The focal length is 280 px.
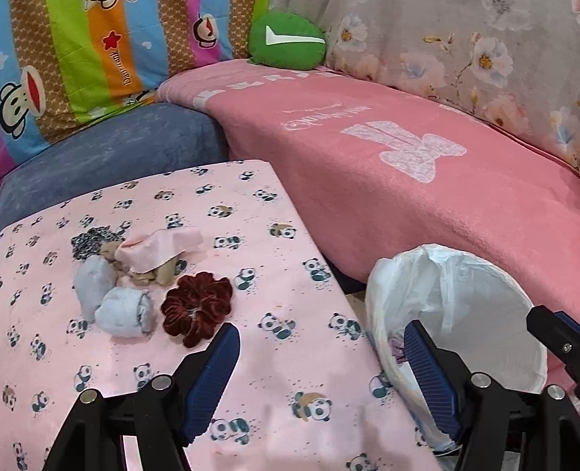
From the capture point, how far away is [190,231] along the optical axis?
30.7cm

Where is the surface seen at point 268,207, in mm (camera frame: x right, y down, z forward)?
(-33, -42, 415)

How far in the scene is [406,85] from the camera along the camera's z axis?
91.2 centimetres

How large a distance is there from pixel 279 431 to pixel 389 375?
0.360 feet

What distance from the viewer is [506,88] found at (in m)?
0.613

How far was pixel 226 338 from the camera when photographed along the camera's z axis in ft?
0.337

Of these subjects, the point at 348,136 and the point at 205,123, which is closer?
the point at 348,136

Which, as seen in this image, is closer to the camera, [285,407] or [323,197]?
[285,407]

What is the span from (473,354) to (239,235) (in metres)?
0.416

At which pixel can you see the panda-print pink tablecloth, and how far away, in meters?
(270, 409), 0.209 meters

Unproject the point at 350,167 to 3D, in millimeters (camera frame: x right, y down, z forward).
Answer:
(101, -118, 461)

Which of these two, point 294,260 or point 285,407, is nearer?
point 285,407

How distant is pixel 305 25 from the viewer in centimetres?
101.1

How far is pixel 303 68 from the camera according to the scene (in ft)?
3.551

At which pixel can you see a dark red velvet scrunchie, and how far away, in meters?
(196, 302), 0.273 meters

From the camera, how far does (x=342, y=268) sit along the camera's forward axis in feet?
1.822

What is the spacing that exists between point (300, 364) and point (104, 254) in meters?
0.251

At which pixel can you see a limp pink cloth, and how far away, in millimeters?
(159, 247), 288 millimeters

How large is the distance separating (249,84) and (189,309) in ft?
2.564

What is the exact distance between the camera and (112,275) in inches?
10.83
